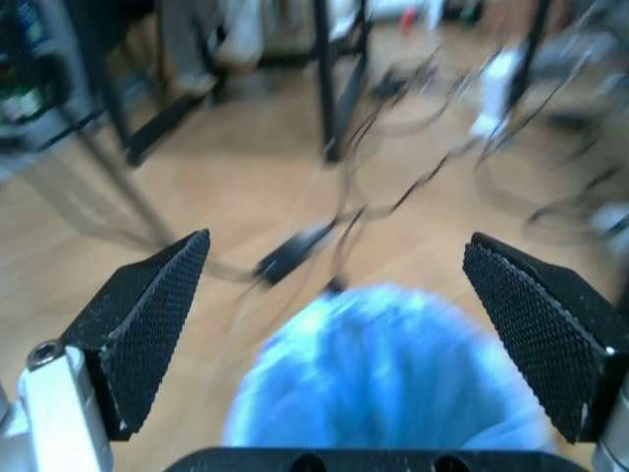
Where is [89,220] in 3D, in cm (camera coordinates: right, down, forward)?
(-76.2, -4.5, 107.7)

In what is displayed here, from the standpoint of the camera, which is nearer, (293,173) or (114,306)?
(114,306)

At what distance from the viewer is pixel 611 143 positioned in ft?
2.92

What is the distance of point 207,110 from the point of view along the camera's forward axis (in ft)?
5.55

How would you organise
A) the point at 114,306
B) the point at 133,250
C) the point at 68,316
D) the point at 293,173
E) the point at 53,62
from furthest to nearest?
the point at 53,62 > the point at 293,173 > the point at 133,250 > the point at 68,316 > the point at 114,306

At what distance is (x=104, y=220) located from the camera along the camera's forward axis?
41.70 inches

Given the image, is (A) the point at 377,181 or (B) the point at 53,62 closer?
(A) the point at 377,181

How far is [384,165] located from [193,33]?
1.08 meters

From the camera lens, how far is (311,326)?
12.49 inches

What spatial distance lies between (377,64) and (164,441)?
1664mm

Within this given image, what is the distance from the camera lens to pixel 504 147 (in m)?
0.96

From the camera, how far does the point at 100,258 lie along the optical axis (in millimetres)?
915

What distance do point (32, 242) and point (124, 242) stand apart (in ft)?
1.24

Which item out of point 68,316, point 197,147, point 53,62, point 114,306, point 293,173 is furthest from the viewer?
point 53,62

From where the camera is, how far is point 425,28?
2.13 m

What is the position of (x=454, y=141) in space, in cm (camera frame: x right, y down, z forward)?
(46.4, -23.9, 103.8)

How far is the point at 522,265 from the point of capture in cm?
9.6

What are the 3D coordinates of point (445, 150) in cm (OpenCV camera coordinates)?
(42.0, -20.7, 100.3)

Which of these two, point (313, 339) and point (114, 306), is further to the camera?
point (313, 339)

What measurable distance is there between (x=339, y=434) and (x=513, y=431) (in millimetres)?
189

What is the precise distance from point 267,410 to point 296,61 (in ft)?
5.15

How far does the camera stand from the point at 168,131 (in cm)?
156.3

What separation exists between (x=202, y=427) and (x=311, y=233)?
1.346ft
